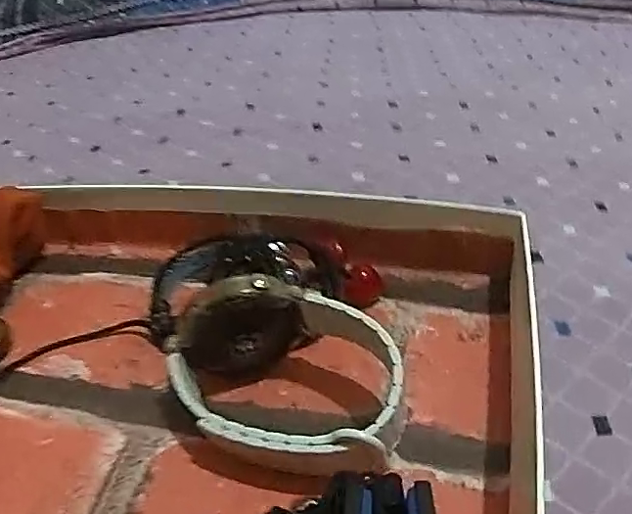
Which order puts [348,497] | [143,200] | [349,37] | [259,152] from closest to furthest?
[348,497] < [143,200] < [259,152] < [349,37]

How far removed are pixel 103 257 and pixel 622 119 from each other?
1.262ft

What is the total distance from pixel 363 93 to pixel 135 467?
36.1 cm

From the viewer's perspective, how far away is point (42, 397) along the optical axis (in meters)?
0.211

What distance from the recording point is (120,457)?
0.185 meters

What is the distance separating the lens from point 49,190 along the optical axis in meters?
0.291

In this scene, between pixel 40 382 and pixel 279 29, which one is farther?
pixel 279 29

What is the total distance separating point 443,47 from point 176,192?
0.429m

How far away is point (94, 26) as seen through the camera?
82.5cm

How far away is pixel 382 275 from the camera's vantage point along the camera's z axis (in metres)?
0.258

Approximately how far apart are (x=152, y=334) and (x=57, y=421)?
5.4cm

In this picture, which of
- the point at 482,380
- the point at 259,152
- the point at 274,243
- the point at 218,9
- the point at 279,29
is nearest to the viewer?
the point at 482,380

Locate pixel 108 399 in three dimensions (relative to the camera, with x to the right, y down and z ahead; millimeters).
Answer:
(-77, 50, 207)

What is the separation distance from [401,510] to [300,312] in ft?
0.306

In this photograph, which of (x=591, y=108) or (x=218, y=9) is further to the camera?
(x=218, y=9)

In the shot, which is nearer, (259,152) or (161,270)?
(161,270)

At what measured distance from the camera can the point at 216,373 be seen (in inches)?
7.88

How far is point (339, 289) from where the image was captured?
234mm

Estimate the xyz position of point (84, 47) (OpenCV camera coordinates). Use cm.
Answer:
(-32.8, -30.4, 78.0)

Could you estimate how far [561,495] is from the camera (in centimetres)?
16.4

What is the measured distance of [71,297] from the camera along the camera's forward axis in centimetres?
26.4

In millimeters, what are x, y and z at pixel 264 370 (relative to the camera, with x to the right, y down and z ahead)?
(-19, 40, 214)

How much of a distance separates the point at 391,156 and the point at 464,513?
0.802ft
